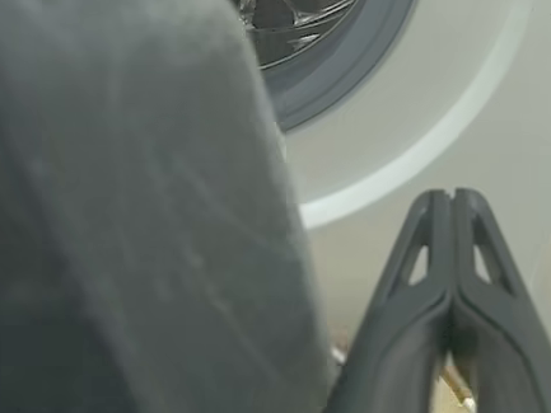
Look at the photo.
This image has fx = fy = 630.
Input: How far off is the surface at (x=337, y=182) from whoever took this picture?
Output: 47.9 cm
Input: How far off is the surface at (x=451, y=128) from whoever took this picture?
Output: 42.4 cm
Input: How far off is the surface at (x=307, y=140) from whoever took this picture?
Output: 46.1 cm
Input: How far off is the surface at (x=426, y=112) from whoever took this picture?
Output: 42.7 cm
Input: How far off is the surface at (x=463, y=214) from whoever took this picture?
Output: 9.8 cm
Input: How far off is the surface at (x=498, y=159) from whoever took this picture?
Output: 43.3 cm
